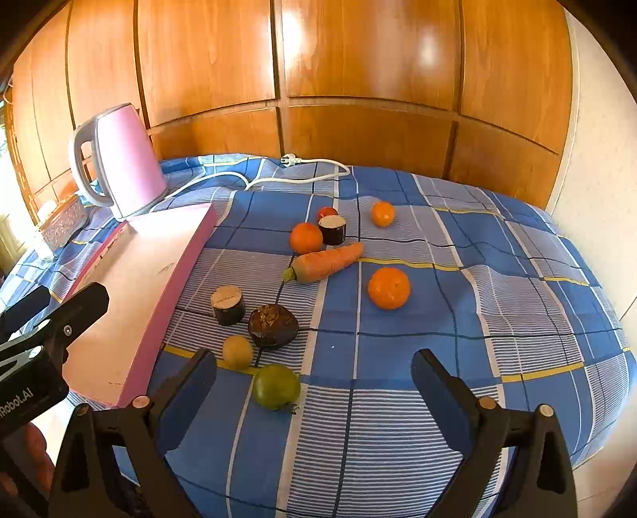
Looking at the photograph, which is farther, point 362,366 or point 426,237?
point 426,237

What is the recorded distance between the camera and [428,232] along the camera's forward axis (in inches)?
12.48

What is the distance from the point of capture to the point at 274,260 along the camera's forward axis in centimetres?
28.1

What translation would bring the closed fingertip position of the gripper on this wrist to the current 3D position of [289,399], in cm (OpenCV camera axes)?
(-1.7, 4.3, 1.7)

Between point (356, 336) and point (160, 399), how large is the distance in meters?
0.163

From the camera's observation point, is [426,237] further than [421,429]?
Yes

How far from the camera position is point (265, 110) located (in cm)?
43.6

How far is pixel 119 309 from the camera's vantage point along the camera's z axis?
0.721ft

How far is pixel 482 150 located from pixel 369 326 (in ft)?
1.737

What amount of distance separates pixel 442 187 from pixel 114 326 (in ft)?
1.935

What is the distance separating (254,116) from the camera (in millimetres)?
445

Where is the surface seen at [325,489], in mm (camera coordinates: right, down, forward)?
(9, 138, 116)

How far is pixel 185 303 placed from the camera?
0.230 m

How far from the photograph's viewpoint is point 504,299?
22.4 cm

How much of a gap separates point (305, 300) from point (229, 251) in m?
0.129

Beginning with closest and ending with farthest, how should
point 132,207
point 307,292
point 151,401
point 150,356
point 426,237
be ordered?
point 151,401 → point 150,356 → point 307,292 → point 426,237 → point 132,207

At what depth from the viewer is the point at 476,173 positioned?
0.455 metres

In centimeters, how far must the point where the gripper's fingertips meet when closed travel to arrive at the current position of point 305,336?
7.5

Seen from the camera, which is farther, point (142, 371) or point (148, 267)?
point (148, 267)

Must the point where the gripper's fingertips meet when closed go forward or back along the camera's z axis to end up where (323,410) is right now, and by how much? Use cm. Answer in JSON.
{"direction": "forward", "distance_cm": 2.6}

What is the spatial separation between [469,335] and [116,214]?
2.008 feet

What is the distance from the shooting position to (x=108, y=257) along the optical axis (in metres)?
0.283

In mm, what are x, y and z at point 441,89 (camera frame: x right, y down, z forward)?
(269, -396, 343)

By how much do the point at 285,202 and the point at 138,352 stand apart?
29.7 centimetres

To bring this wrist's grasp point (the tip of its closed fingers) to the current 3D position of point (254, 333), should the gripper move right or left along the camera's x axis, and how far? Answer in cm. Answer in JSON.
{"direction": "left", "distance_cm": 4.7}

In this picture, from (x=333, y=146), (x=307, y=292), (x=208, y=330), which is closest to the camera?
(x=208, y=330)

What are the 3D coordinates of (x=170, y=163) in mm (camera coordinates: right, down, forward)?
(-364, -295, 502)
